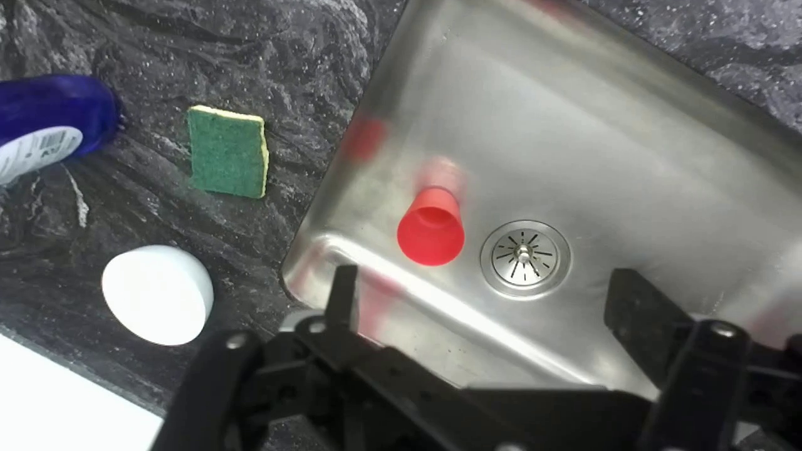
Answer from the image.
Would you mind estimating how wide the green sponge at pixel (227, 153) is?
7.6 centimetres

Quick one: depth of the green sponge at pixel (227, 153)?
43.4 centimetres

